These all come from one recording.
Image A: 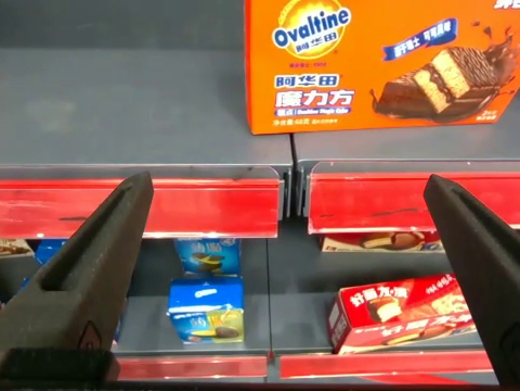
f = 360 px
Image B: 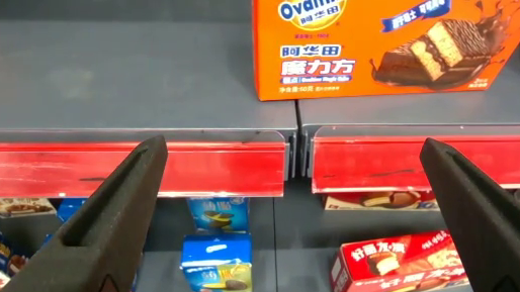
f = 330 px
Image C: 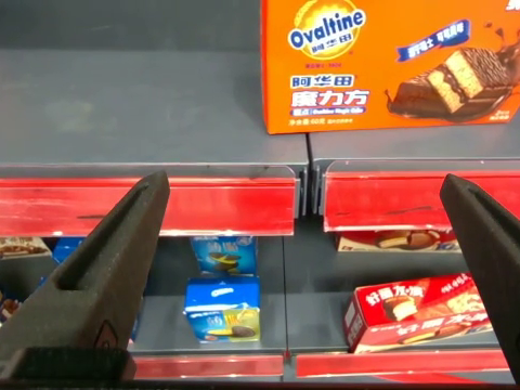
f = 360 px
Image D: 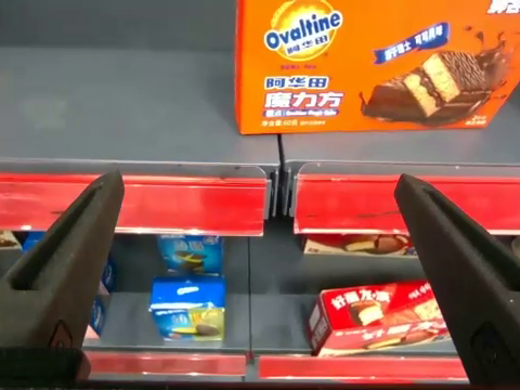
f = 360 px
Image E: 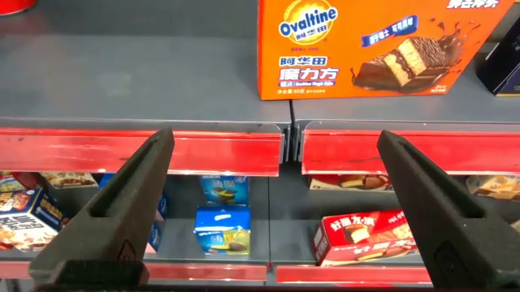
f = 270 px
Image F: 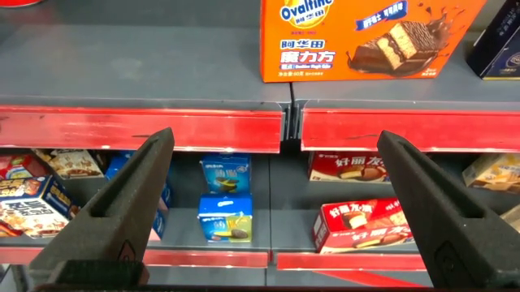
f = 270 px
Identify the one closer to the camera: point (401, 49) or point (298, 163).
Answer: Point (401, 49)
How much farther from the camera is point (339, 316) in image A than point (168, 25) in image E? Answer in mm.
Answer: 163mm
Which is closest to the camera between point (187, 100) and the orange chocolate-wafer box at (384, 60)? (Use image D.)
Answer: The orange chocolate-wafer box at (384, 60)
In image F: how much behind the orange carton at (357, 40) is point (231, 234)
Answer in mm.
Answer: ~296mm
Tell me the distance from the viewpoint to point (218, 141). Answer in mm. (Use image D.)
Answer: ~239mm
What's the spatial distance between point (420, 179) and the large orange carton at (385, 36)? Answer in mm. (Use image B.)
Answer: ~101mm
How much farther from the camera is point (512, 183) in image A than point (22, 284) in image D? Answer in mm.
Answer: 148mm
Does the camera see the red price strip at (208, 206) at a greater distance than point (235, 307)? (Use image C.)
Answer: No
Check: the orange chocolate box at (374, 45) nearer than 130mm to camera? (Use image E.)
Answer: No
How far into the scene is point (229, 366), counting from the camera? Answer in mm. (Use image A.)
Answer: ~533mm
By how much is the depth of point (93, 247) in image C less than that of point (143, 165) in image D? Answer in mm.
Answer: 135mm
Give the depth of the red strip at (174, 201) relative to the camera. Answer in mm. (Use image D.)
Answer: ~224mm
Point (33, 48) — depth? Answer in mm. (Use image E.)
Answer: ~297mm
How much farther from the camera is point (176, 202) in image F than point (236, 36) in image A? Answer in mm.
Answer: 297mm
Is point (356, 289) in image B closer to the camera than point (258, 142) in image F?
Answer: No
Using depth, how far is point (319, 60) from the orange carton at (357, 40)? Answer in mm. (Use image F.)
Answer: ~35mm
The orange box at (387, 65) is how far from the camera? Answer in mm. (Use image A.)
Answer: ~206mm
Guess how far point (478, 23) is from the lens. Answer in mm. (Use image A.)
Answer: ~188mm
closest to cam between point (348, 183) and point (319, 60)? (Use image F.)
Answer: Point (319, 60)
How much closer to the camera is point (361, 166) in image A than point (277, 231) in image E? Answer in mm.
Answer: 347mm
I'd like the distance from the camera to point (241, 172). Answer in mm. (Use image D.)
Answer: ~223mm
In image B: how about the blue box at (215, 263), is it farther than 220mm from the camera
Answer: Yes
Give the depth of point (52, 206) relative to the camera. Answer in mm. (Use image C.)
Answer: ~233mm
